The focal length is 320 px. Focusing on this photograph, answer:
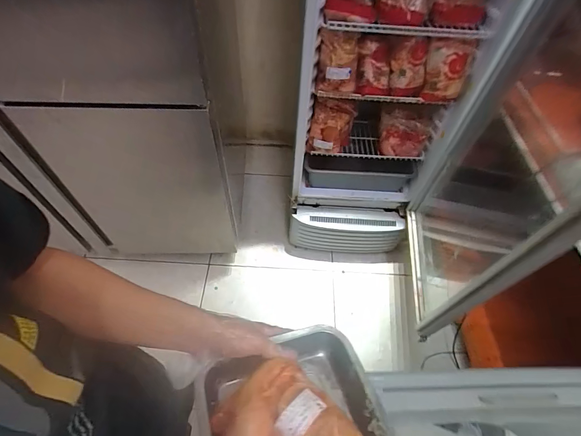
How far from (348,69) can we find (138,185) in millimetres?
849

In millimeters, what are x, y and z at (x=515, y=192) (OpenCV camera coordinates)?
(835, -95, 1176)

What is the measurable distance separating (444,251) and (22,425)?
58.84 inches

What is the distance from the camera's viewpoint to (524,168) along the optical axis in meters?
1.104

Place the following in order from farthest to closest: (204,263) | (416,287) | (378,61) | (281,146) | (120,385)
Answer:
(281,146)
(204,263)
(416,287)
(378,61)
(120,385)

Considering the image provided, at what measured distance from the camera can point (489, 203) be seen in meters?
1.254

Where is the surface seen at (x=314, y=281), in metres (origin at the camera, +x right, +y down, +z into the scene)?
(0.116, 0.311, 1.546)

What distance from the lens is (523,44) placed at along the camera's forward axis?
841mm

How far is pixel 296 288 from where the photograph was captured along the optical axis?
60.75 inches

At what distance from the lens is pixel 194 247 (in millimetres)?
1334

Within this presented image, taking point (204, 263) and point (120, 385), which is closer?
point (120, 385)

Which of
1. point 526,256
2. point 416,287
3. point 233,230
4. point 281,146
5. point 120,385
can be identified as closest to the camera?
point 120,385

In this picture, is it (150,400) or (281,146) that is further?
(281,146)

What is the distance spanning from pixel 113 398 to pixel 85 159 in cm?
101.2

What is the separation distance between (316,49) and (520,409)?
0.976 metres

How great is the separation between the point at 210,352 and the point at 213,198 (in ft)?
2.887

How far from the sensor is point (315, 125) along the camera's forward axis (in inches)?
44.75

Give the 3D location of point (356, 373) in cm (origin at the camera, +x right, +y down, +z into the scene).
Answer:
(8.8, 20.6, 42.1)

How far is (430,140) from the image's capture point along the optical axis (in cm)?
119.6

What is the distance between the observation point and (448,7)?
3.073ft

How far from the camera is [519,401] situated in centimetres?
53.4

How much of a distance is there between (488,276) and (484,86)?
614 mm

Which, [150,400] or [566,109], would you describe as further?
[566,109]
